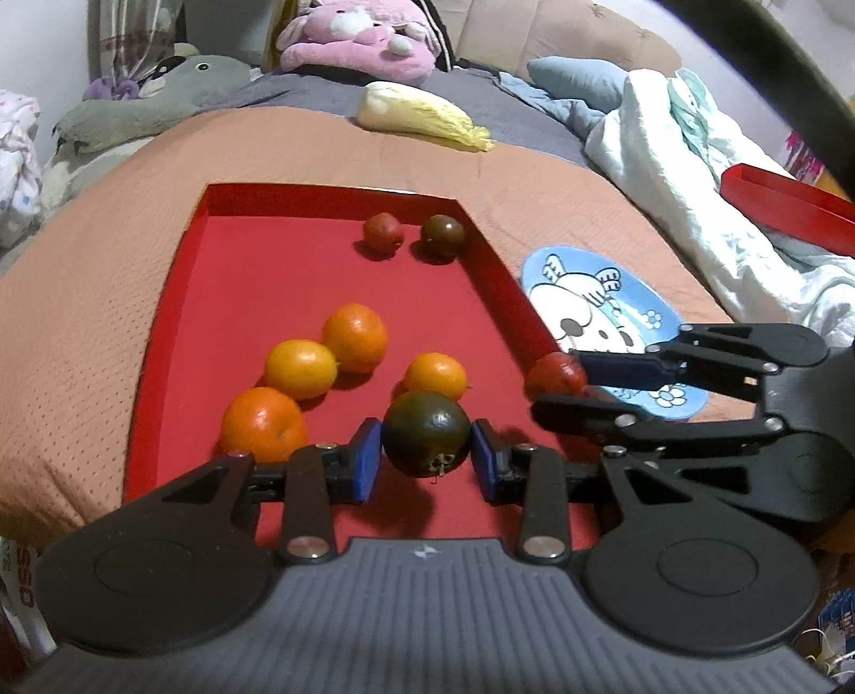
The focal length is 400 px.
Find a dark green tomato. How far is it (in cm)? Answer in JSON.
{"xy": [427, 435], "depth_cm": 13.7}
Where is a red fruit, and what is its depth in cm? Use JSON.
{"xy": [382, 231], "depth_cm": 31.1}
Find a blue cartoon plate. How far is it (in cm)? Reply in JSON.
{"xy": [598, 304], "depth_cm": 37.0}
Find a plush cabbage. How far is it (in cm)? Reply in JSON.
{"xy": [422, 119], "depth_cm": 54.2}
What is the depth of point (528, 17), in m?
1.413
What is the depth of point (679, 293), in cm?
44.7
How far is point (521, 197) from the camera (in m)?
0.486
